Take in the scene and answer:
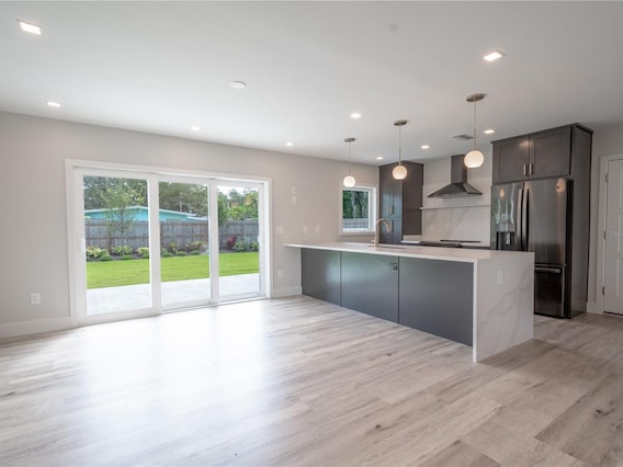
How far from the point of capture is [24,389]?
95.4 inches

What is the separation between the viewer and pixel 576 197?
4.41 metres

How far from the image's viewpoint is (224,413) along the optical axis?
7.01ft

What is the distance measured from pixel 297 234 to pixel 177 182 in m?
2.21

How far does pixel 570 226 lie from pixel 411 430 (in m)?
3.82

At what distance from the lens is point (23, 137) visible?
3554 mm

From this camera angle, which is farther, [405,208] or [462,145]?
[405,208]

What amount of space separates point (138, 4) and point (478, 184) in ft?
19.6

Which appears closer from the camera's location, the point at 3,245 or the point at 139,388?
the point at 139,388

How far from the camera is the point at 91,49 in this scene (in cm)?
226

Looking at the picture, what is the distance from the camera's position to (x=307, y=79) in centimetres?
283

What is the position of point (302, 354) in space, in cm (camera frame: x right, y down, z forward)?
(-10, 115, 312)

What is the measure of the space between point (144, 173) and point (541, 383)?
15.9 ft

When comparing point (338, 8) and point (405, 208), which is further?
point (405, 208)

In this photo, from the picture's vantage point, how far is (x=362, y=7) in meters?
1.89

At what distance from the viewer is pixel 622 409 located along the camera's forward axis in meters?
2.27

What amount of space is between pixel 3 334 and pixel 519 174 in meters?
6.79

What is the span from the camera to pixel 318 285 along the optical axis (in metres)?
5.42

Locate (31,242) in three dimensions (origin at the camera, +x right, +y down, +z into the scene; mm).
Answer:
(-3202, 107, 3612)

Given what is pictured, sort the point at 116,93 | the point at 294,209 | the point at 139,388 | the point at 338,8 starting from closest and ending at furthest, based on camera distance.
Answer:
the point at 338,8, the point at 139,388, the point at 116,93, the point at 294,209

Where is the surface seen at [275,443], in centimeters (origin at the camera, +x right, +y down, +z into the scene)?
(-21, 119, 186)

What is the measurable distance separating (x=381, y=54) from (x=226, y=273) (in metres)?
3.90

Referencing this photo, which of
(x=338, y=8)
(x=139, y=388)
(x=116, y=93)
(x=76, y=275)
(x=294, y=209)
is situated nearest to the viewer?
(x=338, y=8)
